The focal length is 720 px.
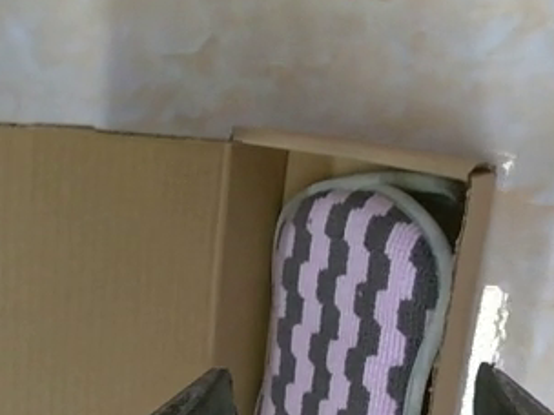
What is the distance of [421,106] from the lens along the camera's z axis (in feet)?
0.944

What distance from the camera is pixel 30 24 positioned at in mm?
361

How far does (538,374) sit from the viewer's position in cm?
27.6

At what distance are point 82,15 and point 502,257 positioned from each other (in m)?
0.218

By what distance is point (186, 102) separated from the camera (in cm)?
33.1

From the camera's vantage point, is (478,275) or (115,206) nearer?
(115,206)

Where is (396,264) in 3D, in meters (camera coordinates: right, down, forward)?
(0.044, 0.021, 0.256)

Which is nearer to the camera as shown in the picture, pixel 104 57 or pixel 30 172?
pixel 30 172

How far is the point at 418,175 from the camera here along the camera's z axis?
0.281 metres

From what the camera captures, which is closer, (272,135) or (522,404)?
(522,404)

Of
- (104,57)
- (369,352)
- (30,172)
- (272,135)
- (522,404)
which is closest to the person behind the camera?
(522,404)

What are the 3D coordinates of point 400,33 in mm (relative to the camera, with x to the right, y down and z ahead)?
(50, -69, 289)

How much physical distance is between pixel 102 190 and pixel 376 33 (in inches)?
5.00

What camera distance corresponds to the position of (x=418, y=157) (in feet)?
0.916

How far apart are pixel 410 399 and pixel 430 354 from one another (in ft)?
0.062

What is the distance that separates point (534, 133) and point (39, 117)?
23.2 centimetres

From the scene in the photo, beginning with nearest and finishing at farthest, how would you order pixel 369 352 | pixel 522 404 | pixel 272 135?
pixel 522 404
pixel 369 352
pixel 272 135

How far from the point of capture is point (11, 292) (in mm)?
231

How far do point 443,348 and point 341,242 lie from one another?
0.056 metres

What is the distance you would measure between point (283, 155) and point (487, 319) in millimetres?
109

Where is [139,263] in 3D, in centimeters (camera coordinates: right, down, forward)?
(-4.7, 2.0, 25.4)

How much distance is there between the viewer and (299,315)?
28.8 centimetres

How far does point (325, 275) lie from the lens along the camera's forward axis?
0.913 feet
